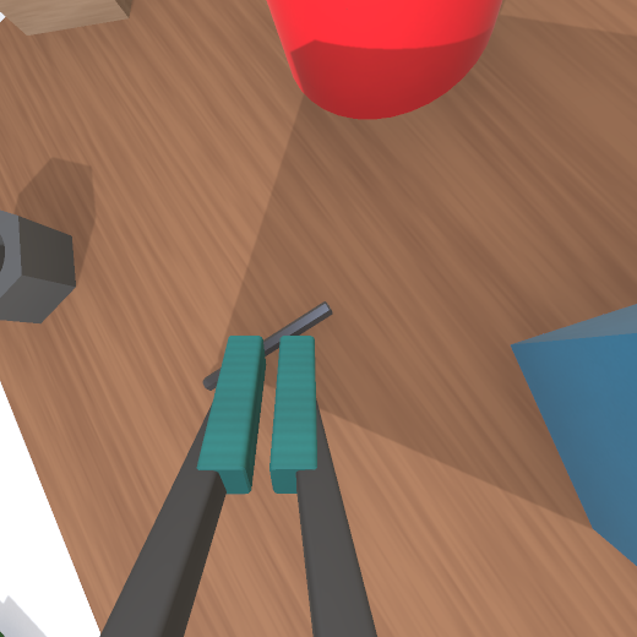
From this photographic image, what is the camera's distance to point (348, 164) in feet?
0.36

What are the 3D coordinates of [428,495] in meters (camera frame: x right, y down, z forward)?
(0.031, 0.051, 0.094)

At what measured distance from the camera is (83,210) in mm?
133

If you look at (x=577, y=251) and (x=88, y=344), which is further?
(x=88, y=344)

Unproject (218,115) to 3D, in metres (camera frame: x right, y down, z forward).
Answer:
(-0.038, -0.078, 0.124)

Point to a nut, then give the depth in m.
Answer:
(25, 270), 0.111 m

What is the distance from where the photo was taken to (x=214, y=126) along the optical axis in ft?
0.41

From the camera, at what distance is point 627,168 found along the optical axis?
93 mm

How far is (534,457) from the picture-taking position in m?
0.09

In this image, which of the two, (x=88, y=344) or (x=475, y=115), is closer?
(x=475, y=115)

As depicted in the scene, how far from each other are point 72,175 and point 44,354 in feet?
0.25

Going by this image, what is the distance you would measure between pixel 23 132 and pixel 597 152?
0.732 ft

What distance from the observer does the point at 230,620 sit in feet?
0.33

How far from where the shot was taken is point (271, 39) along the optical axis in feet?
0.40

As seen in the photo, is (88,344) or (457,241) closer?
(457,241)

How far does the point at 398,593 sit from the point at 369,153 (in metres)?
0.14

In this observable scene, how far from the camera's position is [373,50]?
0.09 meters

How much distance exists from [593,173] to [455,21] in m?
0.06
